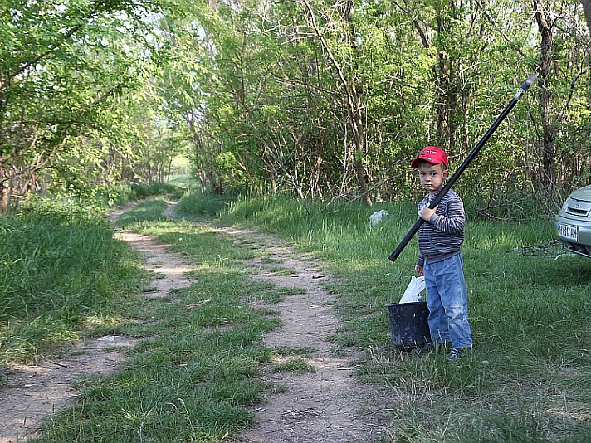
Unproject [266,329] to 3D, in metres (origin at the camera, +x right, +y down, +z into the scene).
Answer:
(-0.25, 0.93, 5.33)

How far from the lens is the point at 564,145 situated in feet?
33.8

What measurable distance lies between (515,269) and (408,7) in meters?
7.09

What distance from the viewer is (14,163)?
8925 millimetres

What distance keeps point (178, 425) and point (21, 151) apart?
6.86m

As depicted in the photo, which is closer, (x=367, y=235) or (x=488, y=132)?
(x=488, y=132)

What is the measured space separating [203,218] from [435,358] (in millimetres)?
13618

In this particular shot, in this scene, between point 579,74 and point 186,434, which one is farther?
point 579,74

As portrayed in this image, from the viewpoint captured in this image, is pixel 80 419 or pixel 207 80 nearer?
pixel 80 419

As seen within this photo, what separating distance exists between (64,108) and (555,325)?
7240 mm

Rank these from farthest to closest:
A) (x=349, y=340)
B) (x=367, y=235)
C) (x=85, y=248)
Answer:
(x=367, y=235) → (x=85, y=248) → (x=349, y=340)

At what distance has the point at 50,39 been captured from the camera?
271 inches

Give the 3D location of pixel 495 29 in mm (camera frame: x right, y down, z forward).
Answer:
(3724, -3584, 11422)

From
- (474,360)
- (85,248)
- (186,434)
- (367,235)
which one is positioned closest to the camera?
(186,434)

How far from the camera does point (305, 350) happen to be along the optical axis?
4710 millimetres

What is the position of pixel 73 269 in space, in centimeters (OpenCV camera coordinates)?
(-248, 53, 694)

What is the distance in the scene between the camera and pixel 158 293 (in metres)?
7.13

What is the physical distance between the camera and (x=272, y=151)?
50.7 ft

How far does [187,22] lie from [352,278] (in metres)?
12.1

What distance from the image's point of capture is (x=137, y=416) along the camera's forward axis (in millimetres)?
3349

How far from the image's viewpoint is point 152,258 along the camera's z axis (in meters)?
9.87

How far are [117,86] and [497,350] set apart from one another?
6841 mm

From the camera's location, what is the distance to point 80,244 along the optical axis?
787cm
